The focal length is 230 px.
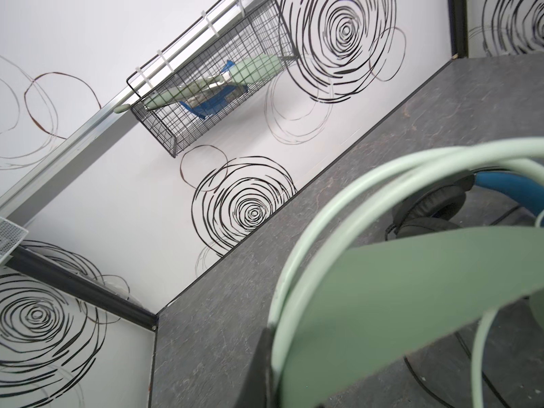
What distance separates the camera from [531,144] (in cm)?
6.5

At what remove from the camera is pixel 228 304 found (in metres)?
0.540

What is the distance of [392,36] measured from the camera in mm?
609

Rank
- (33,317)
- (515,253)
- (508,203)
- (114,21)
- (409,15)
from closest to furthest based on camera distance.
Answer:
(515,253)
(508,203)
(114,21)
(33,317)
(409,15)

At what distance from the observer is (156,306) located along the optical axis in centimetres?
71.5

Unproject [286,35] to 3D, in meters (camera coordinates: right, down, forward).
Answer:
(0.032, -0.352, 0.512)

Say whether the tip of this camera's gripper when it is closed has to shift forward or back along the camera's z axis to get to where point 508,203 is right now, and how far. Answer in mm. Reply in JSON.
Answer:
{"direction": "forward", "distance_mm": 247}

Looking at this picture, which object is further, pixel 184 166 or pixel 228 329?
pixel 184 166

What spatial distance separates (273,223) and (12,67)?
0.577m

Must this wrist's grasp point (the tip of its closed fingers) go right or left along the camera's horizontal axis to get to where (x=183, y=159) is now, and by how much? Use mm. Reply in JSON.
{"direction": "left", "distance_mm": 224}

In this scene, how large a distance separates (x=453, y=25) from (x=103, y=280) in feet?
3.891

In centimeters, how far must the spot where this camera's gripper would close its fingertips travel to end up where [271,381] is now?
2.5

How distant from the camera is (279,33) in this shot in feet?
1.657

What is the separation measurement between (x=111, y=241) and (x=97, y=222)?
57 mm

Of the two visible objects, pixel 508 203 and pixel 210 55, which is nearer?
pixel 508 203

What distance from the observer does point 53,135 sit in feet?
1.557

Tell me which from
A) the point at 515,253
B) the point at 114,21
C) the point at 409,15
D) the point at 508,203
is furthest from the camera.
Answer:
the point at 409,15

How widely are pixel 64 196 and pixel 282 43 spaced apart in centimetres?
58.9

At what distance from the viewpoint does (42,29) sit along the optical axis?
407 mm

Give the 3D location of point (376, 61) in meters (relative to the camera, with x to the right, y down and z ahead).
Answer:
(0.288, -0.367, 0.622)

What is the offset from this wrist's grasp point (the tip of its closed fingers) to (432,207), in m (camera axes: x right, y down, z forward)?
(0.226, -0.048, 0.222)

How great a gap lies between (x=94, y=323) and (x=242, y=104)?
0.627m

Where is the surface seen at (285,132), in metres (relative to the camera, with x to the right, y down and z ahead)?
(0.039, -0.183, 0.630)

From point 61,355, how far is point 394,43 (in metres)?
1.050

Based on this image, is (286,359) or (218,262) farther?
(218,262)

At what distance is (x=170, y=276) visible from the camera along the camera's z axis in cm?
69.3

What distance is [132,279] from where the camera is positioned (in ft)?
2.179
